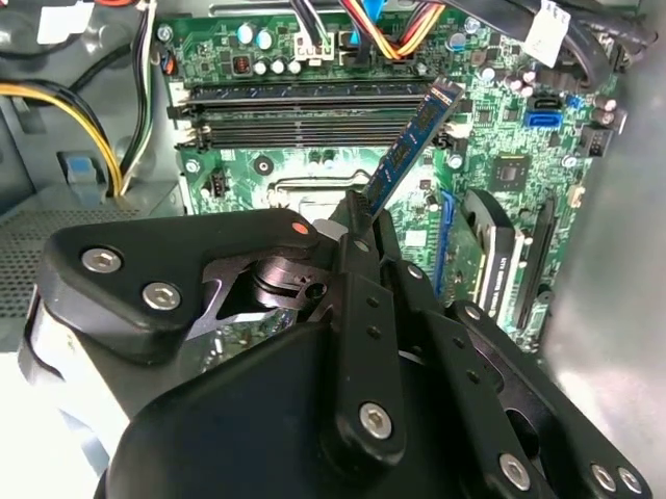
> Roughly how much farther back than the point at (x=257, y=224) is the point at (x=486, y=150), in inches?
5.1 inches
> How much further away from here is the point at (x=353, y=162) than the point at (x=470, y=276), in inches?
1.4 inches
> Could you estimate how far the point at (x=600, y=334) is from the camera, in inches?
9.6 inches
> Is the point at (x=318, y=71) nearer than 3.6 inches to the camera or not?
No
> i need the depth for the point at (x=449, y=208)
Use inches.
9.6 inches
> Distance, the point at (x=449, y=208) to the point at (x=470, y=276), in inches?
2.0 inches
> How far does the point at (x=257, y=224) sit from the point at (x=353, y=162), in inches?
5.8 inches
